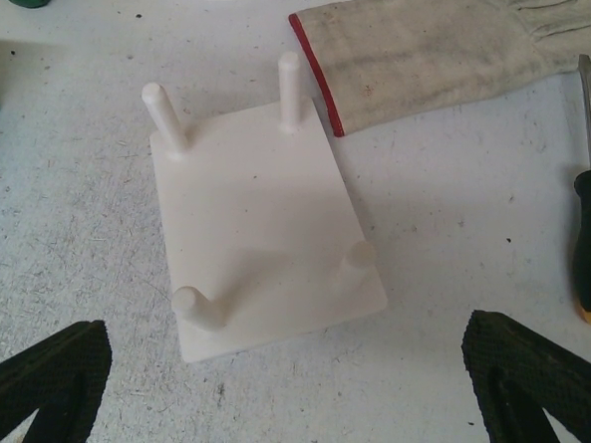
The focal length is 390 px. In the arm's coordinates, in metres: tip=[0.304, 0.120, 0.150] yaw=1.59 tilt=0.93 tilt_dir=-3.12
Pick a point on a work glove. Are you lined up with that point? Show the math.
Work glove: pixel (438, 35)
Going straight down, the gripper lands at: (283, 370)
Offset right in the picture ≈ 0.123 m
Offset up in the picture ≈ 0.239 m
Picture right, in the arm's axes = (cos(yaw), sin(yaw)) = (cos(1.59), sin(1.59)) = (-0.019, 1.000)
Picture up, in the arm's axes = (-sin(yaw), cos(yaw)) = (-1.000, -0.019)
Move = offset right · picture right + offset up · picture up = 0.123 · (-0.019, 1.000) + 0.239 · (-1.000, -0.019) = (-0.241, 0.118) m
Goal = tip + move = (0.304, 0.120) + (-0.241, 0.118) = (0.063, 0.238) m
Distance to move = √((-0.241)² + 0.118²) = 0.268 m
Lined up (within 0.02 m)? 0.268 ≥ 0.02, so no
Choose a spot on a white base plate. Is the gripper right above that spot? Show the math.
White base plate: pixel (258, 224)
Going straight down, the gripper lands at: (283, 370)
Offset right in the picture ≈ -0.014 m
Offset up in the picture ≈ 0.082 m
Picture right, in the arm's axes = (cos(yaw), sin(yaw)) = (cos(1.59), sin(1.59)) = (-0.019, 1.000)
Picture up, in the arm's axes = (-sin(yaw), cos(yaw)) = (-1.000, -0.019)
Move = offset right · picture right + offset up · picture up = -0.014 · (-0.019, 1.000) + 0.082 · (-1.000, -0.019) = (-0.082, -0.016) m
Goal = tip + move = (0.304, 0.120) + (-0.082, -0.016) = (0.222, 0.104) m
Distance to move = √((-0.082)² + (-0.016)²) = 0.084 m
Lined up (within 0.02 m)? 0.084 ≥ 0.02, so no
